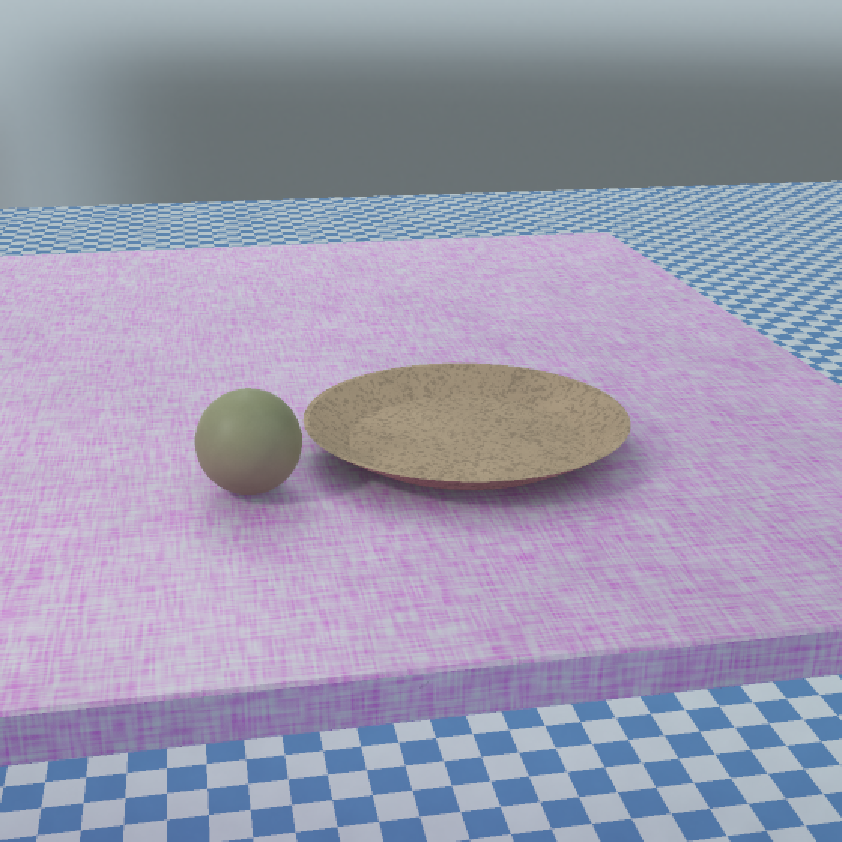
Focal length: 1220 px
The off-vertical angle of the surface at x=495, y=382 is 59°.
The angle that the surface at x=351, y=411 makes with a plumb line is 59°.
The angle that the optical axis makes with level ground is 21°.
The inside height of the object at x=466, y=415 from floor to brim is 0.017 m.
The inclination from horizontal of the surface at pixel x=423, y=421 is 0°.
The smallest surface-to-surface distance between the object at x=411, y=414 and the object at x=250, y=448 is 0.016 m.
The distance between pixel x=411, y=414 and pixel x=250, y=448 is 0.186 m.
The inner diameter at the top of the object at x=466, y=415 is 0.217 m.
